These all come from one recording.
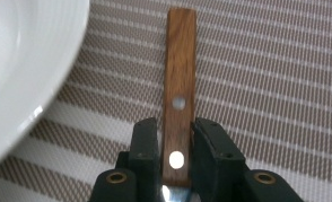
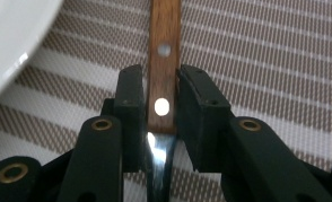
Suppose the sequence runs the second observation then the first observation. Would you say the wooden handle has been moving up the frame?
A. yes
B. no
B
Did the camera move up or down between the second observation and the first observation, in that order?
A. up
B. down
A
